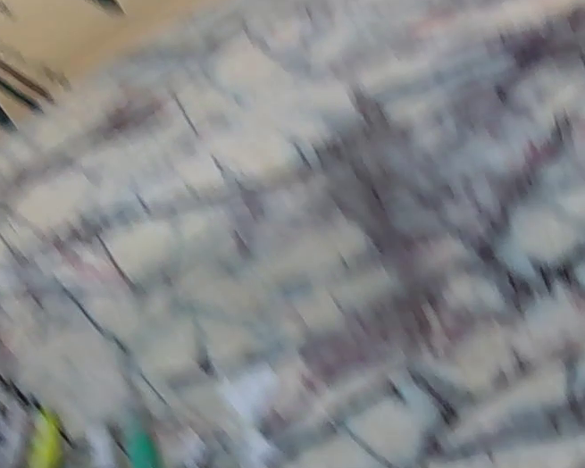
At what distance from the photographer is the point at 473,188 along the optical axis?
313 millimetres

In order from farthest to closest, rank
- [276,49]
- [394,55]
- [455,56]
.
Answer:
[276,49]
[394,55]
[455,56]

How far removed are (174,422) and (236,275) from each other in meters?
0.097

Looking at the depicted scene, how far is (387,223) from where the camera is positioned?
33.1cm

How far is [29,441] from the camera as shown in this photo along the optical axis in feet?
1.326

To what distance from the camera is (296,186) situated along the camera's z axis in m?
0.377

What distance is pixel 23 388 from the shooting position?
43.1cm

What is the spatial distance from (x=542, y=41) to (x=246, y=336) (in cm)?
25.6

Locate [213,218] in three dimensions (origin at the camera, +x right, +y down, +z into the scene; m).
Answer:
(-0.053, -0.011, 0.402)

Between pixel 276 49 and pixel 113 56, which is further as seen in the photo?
pixel 113 56

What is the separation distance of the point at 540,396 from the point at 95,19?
53.6cm

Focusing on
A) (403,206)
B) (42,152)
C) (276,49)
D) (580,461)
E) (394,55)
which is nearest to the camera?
(580,461)

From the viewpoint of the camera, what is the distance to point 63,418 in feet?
1.290

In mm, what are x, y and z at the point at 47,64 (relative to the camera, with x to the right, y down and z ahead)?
(-264, -196, 611)

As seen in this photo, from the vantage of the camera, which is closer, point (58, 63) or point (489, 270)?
point (489, 270)

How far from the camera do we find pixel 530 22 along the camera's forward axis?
0.341 m

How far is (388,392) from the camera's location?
286mm

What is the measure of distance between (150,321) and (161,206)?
3.56 inches

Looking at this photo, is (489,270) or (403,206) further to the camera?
(403,206)

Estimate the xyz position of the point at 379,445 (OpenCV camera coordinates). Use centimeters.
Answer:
(4.3, 10.0, 27.6)

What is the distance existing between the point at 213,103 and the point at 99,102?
0.529 ft

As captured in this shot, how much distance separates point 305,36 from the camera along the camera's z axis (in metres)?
0.440

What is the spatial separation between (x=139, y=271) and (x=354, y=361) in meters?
0.184
